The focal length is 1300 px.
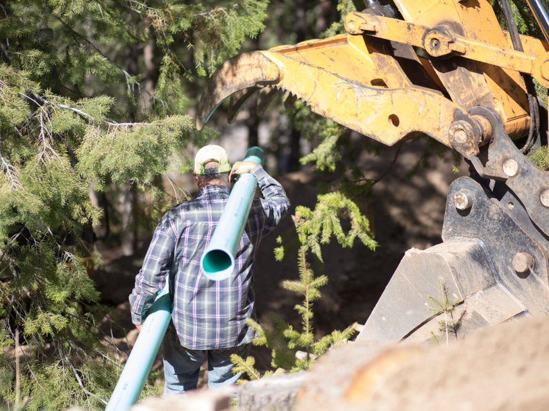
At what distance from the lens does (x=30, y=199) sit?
778 centimetres

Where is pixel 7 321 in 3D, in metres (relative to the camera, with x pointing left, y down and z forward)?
(1.99, 0.86, 9.74)

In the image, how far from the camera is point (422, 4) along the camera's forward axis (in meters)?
8.62

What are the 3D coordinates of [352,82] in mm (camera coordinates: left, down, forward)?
(-518, -815, 8604)

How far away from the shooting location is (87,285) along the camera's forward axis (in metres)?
9.76

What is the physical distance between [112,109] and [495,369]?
6827mm

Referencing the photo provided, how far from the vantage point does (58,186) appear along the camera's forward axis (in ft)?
27.4

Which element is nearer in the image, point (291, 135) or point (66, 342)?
point (66, 342)

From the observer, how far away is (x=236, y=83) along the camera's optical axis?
964 cm

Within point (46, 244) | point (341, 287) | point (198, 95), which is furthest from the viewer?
point (198, 95)

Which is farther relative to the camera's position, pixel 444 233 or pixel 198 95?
pixel 198 95

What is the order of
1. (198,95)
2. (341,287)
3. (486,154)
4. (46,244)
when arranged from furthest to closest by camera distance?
(198,95), (341,287), (46,244), (486,154)

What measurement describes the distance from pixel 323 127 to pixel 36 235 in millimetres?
4397

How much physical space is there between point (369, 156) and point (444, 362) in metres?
14.8

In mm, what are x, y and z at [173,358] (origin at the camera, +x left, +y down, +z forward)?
(669, 1013, 8625)

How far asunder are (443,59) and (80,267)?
11.0 ft

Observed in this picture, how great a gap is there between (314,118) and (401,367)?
9840mm

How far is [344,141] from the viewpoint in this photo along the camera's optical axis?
13.2 meters

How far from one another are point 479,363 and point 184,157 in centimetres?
650

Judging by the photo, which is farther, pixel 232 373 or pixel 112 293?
pixel 112 293

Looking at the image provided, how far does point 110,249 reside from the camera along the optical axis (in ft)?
72.1

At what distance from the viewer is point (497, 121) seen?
25.3 feet

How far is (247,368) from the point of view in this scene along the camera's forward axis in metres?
7.49
